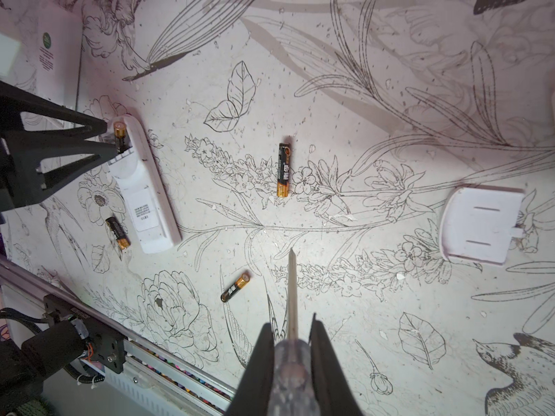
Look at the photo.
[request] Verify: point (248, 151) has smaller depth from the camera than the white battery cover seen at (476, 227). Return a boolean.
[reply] false
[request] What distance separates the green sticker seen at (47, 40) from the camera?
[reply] 11.0 inches
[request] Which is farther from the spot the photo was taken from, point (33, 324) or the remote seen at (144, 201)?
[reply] point (33, 324)
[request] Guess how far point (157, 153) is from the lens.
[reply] 10.6 inches
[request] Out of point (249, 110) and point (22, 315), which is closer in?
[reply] point (249, 110)
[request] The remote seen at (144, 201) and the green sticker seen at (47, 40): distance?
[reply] 8.2 inches
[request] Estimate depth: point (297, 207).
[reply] 8.3 inches
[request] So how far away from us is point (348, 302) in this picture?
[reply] 8.3 inches
